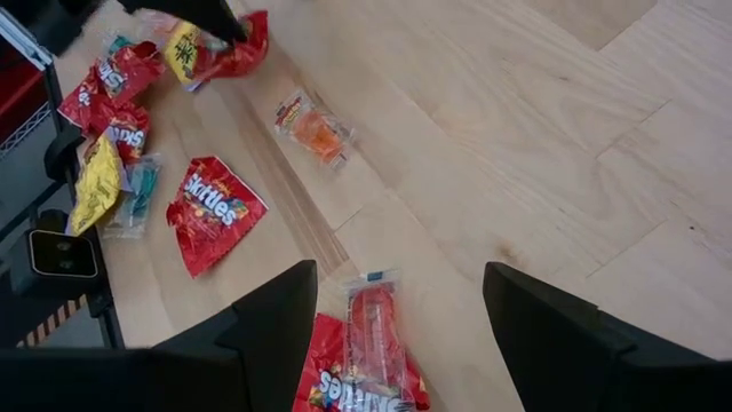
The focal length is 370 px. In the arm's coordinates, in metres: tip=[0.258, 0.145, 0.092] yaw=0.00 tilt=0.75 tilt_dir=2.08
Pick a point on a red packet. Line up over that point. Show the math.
Red packet: pixel (332, 383)
Where the gripper would land: (465, 291)
Error right in the image ≈ -0.073 m
Error up in the image ≈ -0.048 m
Image right, in the arm's axes = (cos(yaw), sin(yaw)) = (cos(0.00), sin(0.00)) = (1.000, 0.000)
Image up, in the arm's axes = (-sin(yaw), cos(yaw)) = (0.000, 1.000)
Move = error right × image right + error up × image up = -0.073 × (1.000, 0.000) + (-0.048) × (0.000, 1.000) = (-0.073, -0.048) m
Goal = tip + move = (0.258, 0.145) + (-0.073, -0.048) = (0.185, 0.097) m
Length of the move = √((-0.073)² + (-0.048)²) = 0.087 m
Lined up already (within 0.02 m)? 0.087 ≥ 0.02, so no
